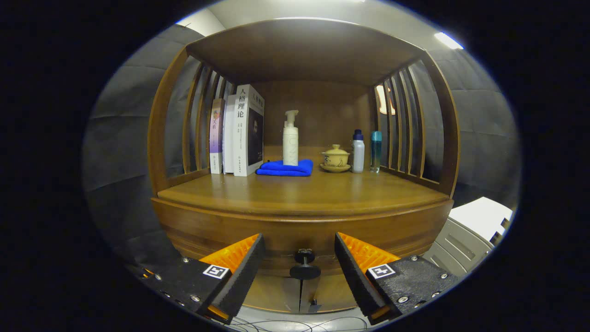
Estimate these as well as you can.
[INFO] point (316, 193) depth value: 239 mm.
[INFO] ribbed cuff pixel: No ribbed cuff in this image.
